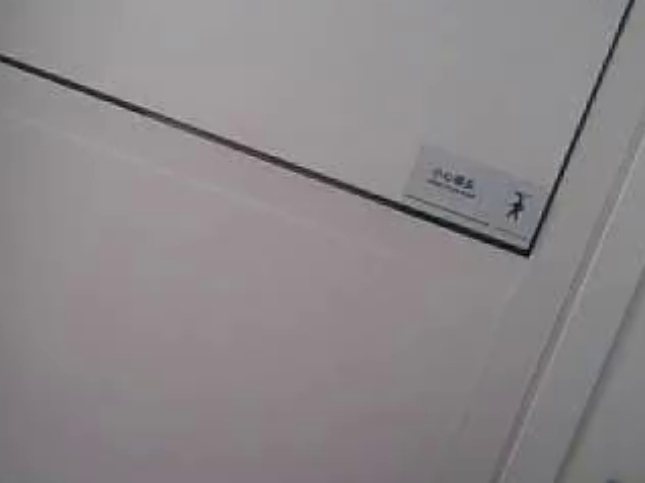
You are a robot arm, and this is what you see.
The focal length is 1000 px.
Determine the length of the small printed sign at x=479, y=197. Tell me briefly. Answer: 13.3 centimetres.
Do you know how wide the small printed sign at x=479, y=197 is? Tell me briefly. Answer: Looks like 6.2 centimetres.
